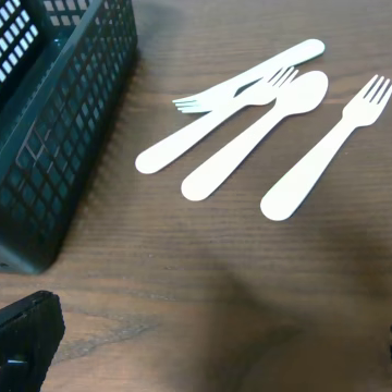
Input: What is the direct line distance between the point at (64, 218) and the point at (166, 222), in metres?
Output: I'd say 0.068 m.
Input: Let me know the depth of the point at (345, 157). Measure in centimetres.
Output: That's 25.3 cm.
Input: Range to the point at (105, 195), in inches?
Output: Its depth is about 10.4 in.
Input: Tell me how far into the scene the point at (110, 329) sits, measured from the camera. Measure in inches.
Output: Its depth is about 8.1 in.
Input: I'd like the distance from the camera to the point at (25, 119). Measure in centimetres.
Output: Estimated at 19.2 cm.
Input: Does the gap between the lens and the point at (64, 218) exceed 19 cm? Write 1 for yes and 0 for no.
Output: 1
